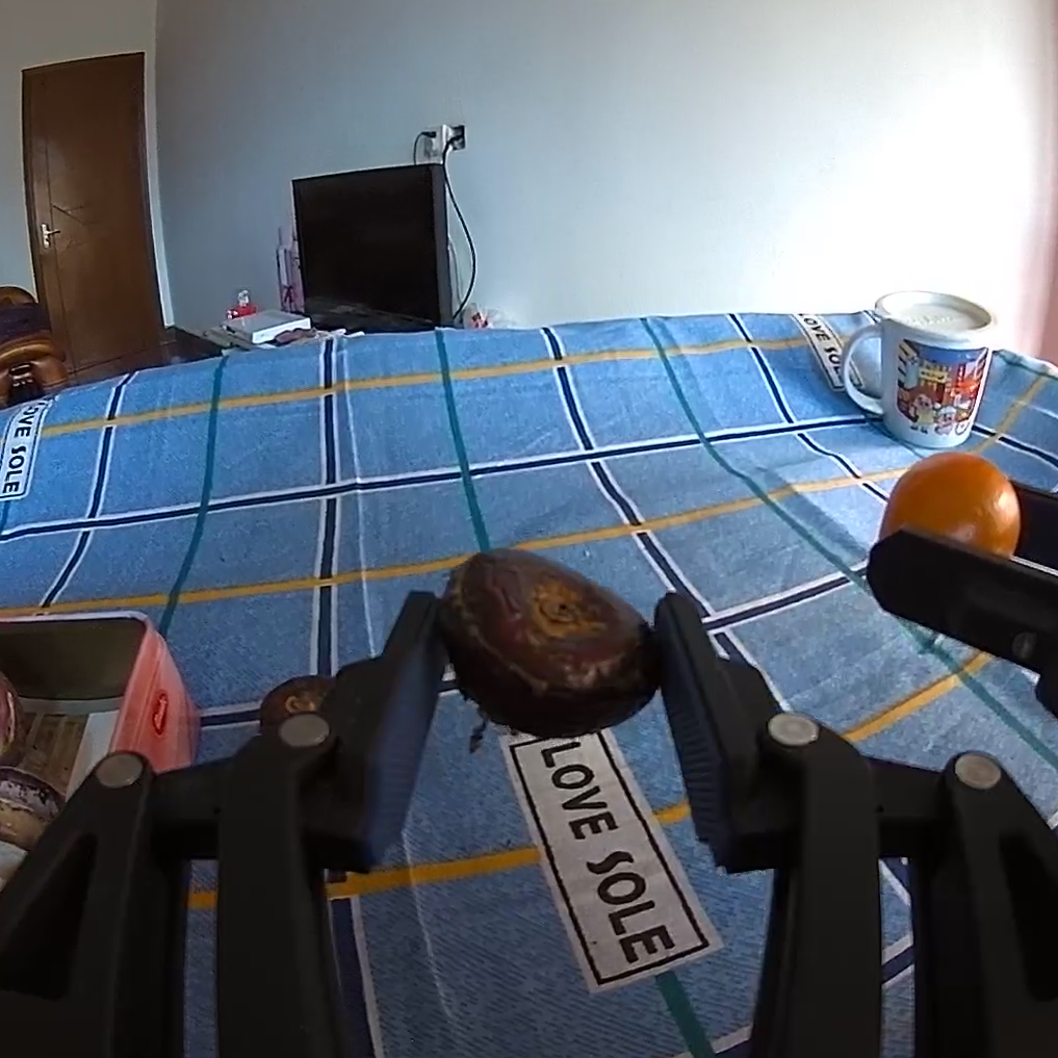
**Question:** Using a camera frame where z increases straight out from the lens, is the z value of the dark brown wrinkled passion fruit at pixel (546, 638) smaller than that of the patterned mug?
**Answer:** Yes

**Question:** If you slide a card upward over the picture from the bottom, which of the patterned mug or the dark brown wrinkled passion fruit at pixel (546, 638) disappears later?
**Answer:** The patterned mug

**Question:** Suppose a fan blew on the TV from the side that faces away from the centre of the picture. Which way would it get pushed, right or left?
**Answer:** Right

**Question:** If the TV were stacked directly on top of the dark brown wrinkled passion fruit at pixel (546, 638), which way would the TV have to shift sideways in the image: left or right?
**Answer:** Right

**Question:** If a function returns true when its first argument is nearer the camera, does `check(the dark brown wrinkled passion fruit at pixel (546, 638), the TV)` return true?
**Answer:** Yes

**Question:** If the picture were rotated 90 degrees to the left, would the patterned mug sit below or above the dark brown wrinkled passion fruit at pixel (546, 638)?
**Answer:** Above

